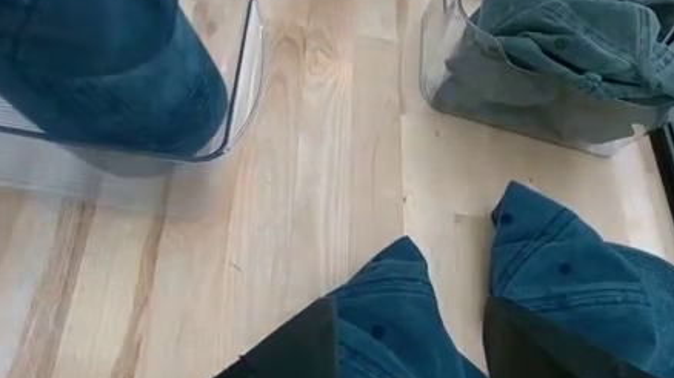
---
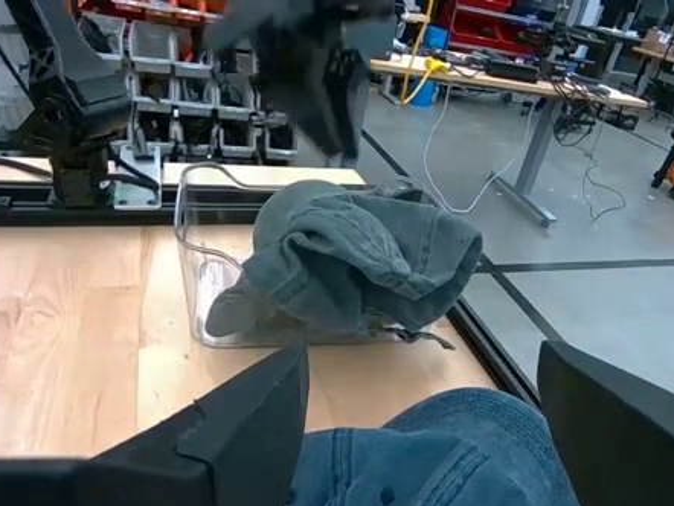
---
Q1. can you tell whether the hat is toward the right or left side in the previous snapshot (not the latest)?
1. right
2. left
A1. 1

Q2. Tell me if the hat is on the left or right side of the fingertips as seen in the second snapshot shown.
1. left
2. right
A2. 2

